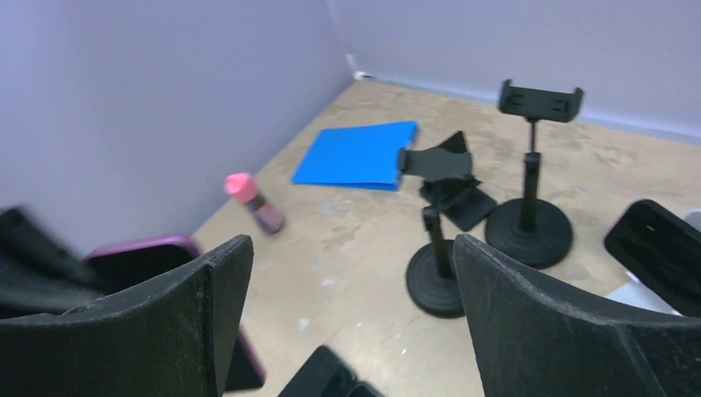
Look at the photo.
### What depth would a depth sensor at the camera report for the surface at (668, 379)? [cm] No need to be exact.
5 cm

### Which has the lower depth value, the surface at (613, 261) or the surface at (208, 365)?
The surface at (208, 365)

### What is the distance between the camera and the surface at (369, 115)? [cm] No need to be exact.
78 cm

